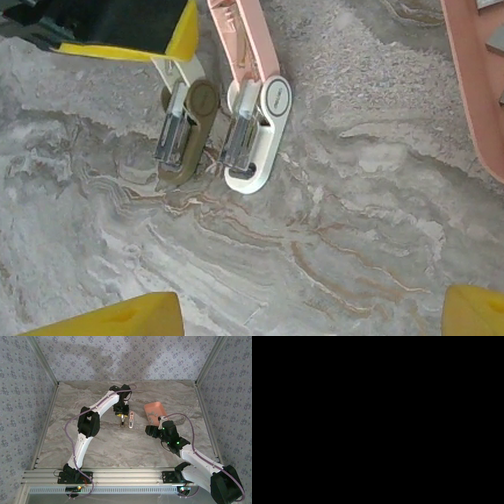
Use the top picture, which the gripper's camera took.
The stapler near [255, 108]: nearer than 9 centimetres to the end effector's fingertips?
Answer:
No
What's the left-right separation from the fingertips to the salmon tray near [449, 9]? Answer in a sentence.
Answer:
That's 5.8 centimetres to the right.
What forward advance puts the fingertips level with the salmon tray near [449, 9]? Tell me briefly.
Answer:
Around 12.2 centimetres forward.
